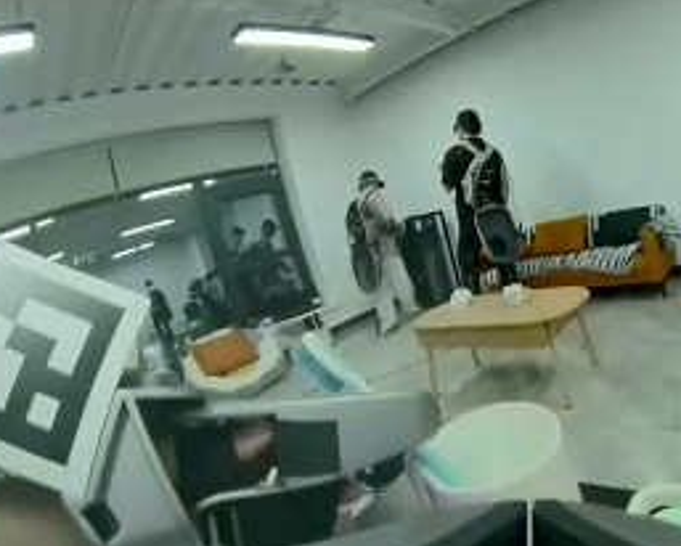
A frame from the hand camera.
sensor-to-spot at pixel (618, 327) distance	2.08 m.
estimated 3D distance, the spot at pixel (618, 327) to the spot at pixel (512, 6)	3.02 m.
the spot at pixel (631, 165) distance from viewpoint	2.77 m.
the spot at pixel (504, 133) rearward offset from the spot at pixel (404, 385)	1.07 m.
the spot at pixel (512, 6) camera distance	3.09 m.
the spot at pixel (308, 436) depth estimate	0.16 m.
